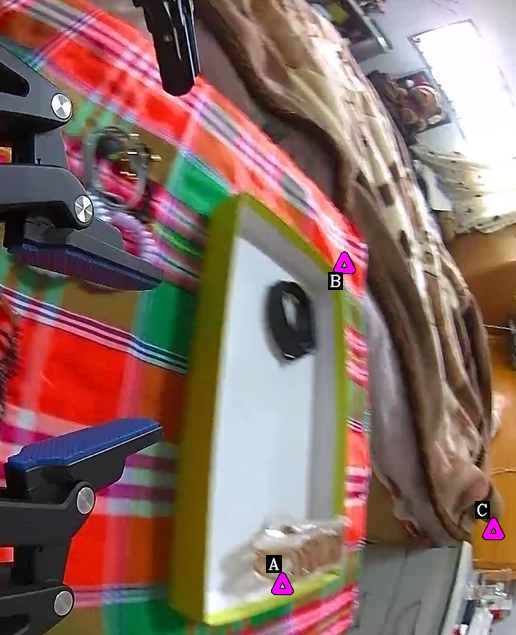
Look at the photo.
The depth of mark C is 888 millimetres.
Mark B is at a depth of 430 millimetres.
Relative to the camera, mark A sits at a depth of 176 millimetres.
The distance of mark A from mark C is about 1222 millimetres.
